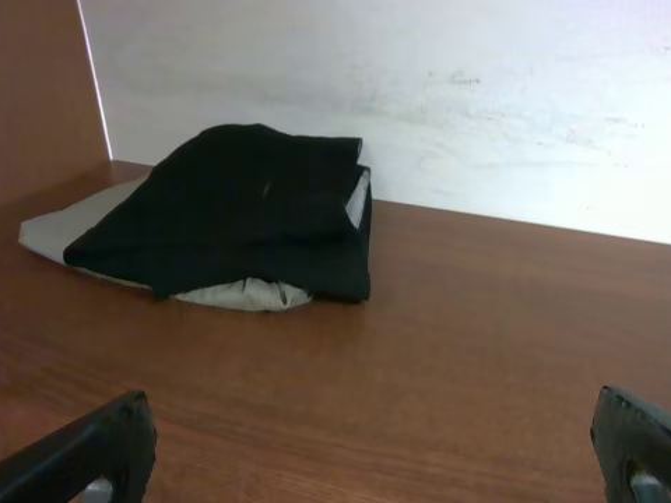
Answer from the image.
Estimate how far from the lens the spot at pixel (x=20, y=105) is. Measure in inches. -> 23.4
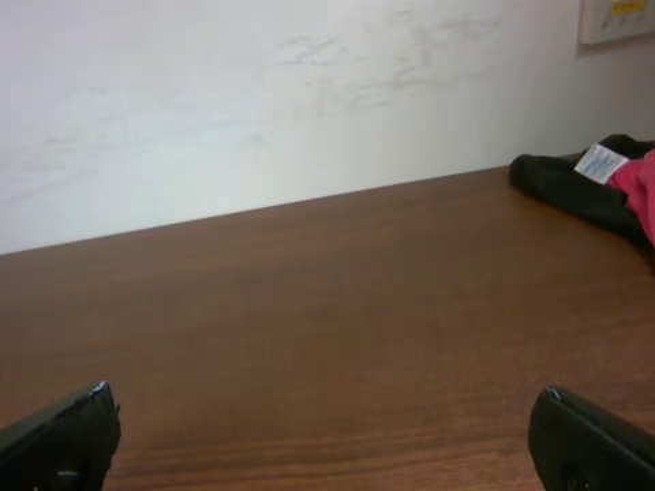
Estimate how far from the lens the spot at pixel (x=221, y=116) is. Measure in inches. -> 22.2
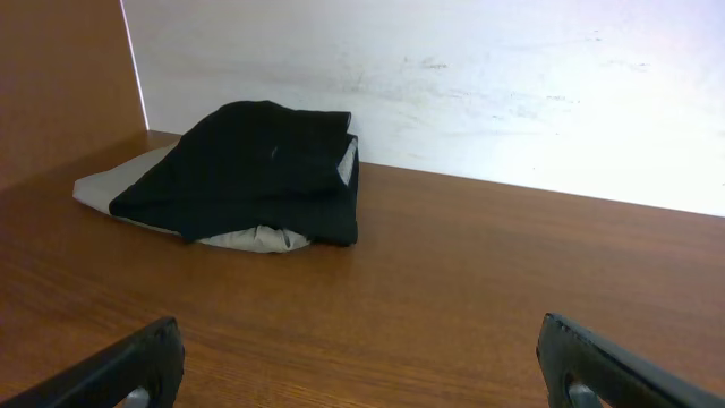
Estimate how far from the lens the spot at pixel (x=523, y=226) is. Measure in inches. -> 19.3
